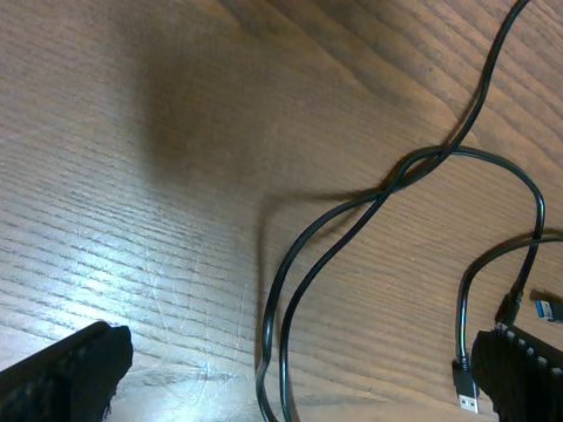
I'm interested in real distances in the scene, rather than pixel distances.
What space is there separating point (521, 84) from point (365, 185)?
127mm

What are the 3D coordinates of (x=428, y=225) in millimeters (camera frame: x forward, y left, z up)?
(238, -94, -9)

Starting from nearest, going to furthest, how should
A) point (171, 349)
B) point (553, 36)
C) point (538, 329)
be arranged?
1. point (171, 349)
2. point (553, 36)
3. point (538, 329)

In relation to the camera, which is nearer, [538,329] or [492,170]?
[492,170]

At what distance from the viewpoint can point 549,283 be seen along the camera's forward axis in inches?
10.72

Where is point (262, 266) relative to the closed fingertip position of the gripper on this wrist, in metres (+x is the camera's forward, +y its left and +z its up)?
(0.122, 0.015, 0.002)

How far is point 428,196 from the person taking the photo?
23.5cm

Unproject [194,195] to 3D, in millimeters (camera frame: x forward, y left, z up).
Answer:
(201, 45, 8)

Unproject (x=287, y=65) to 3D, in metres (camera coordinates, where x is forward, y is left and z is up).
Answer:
(0.202, -0.004, 0.077)

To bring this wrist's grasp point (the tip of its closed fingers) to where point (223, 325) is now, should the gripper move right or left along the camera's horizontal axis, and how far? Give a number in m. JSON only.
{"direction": "left", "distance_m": 0.037}

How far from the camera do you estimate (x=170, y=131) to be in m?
0.194

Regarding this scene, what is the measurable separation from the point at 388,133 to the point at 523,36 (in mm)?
113

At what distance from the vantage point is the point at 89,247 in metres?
0.194

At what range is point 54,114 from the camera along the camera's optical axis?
0.592ft

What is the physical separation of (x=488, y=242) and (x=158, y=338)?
0.218m

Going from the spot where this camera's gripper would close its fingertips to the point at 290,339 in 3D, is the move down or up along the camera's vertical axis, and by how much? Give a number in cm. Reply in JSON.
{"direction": "down", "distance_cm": 4.3}

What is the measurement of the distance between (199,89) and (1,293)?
5.39 inches

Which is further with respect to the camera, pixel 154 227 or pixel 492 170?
pixel 492 170

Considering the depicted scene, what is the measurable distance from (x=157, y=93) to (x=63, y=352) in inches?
5.57

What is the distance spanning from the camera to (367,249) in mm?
231

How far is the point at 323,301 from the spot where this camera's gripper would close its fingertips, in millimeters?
138

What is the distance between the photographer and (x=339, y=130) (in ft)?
0.703

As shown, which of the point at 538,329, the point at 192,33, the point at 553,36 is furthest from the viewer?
the point at 538,329

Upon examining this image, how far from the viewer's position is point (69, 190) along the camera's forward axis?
0.615 ft

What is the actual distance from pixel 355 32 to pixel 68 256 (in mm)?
190

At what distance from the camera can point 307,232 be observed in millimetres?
219

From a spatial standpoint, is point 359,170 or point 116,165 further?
point 359,170
